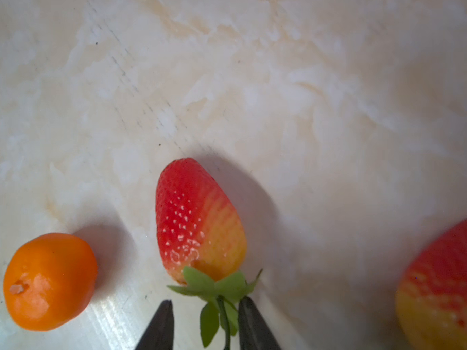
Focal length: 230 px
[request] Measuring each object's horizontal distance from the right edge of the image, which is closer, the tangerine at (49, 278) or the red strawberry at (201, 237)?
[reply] The red strawberry.
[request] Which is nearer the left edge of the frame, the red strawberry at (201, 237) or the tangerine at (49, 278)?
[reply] The tangerine.
